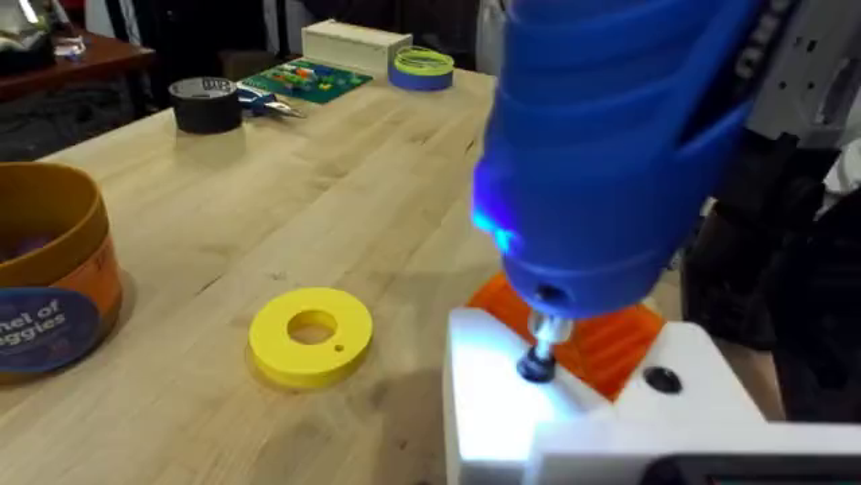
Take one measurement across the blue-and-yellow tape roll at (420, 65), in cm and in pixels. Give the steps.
Real size ≈ 11.1 cm
Opposite edges: (391, 66), (452, 72)
Size in the image = √((452 − 391)² + (72 − 66)²) = 61 px
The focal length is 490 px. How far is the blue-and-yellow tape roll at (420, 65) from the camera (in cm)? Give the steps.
Depth = focal length × real size ÷ size in the image = 490 × 11.1 ÷ 61 = 89.2 cm
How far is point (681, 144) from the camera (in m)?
0.102
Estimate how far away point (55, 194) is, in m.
0.371
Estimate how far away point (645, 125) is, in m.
0.099
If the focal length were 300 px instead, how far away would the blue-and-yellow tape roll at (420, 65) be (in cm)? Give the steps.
Depth = focal length × real size ÷ size in the image = 300 × 11.1 ÷ 61 = 54.6 cm
